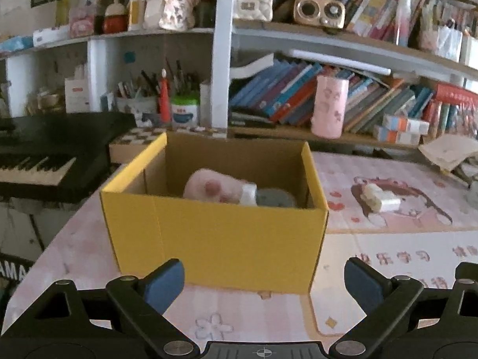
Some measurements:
- grip width for the pink cup at pixel 330,98: 8.2cm
- nearest pick (the yellow cardboard box at pixel 225,245, the black keyboard at pixel 49,156): The yellow cardboard box
- Distance (the yellow cardboard box at pixel 225,245, the black keyboard at pixel 49,156): 58.5cm
